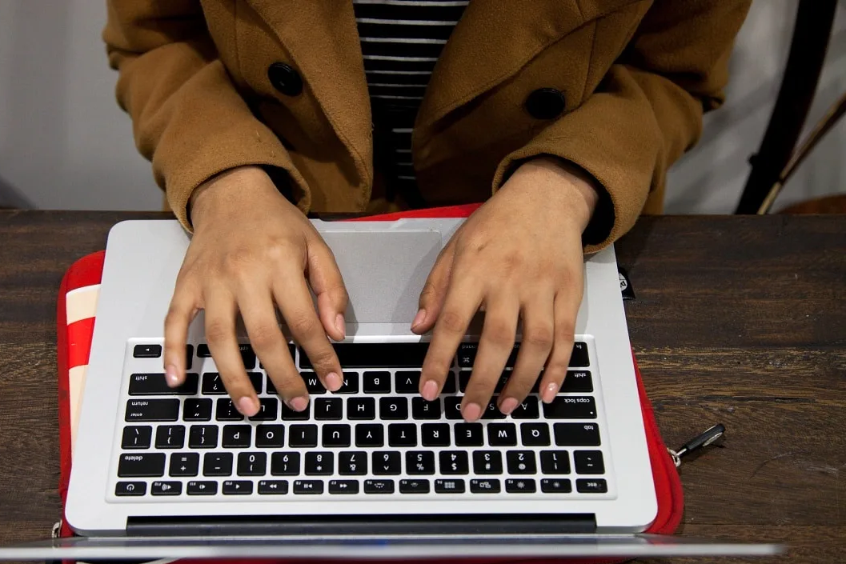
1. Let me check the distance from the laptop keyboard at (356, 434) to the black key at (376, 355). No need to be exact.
about 5 centimetres
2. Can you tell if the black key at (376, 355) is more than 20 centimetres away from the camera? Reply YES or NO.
YES
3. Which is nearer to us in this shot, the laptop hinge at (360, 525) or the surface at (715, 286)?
the laptop hinge at (360, 525)
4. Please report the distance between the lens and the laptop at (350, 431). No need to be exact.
about 46 centimetres
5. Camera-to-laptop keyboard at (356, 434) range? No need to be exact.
about 46 centimetres
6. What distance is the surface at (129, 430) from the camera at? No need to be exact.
about 47 centimetres
